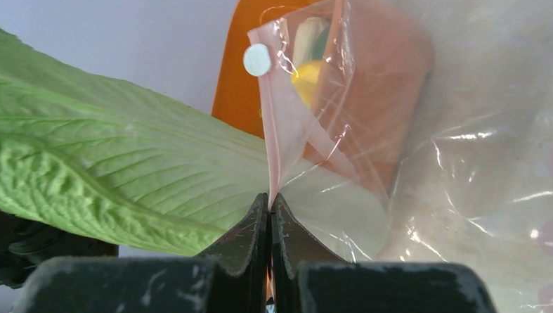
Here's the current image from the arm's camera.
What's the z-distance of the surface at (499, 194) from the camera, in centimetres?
Around 27.8 cm
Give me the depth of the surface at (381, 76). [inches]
Around 14.6 in
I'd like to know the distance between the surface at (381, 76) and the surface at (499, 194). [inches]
Around 7.1 in
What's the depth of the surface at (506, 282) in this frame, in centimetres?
Around 26.5 cm
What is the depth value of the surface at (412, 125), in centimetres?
Around 36.6 cm
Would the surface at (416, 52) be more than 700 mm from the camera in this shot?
No
